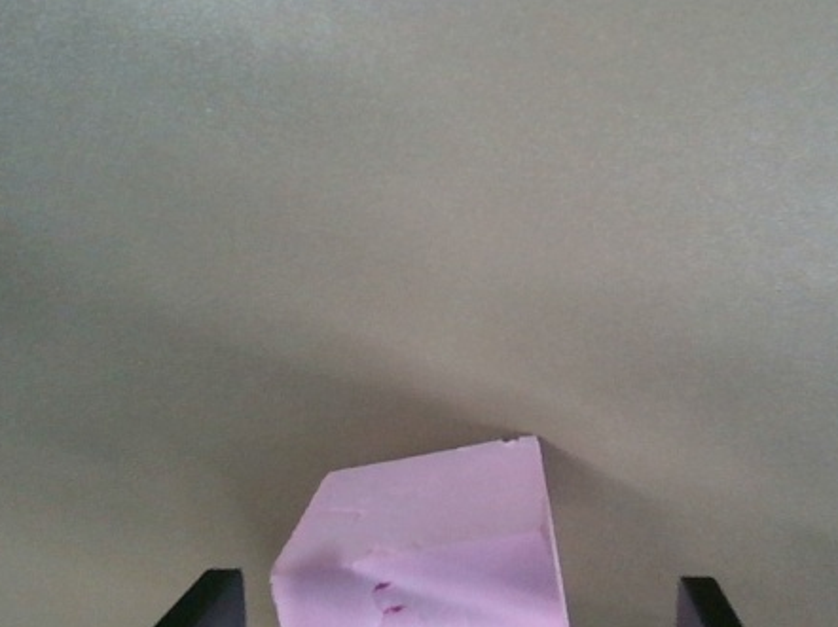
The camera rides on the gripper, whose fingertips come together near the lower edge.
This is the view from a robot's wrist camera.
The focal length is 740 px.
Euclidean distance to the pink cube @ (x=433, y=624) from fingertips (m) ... 0.009
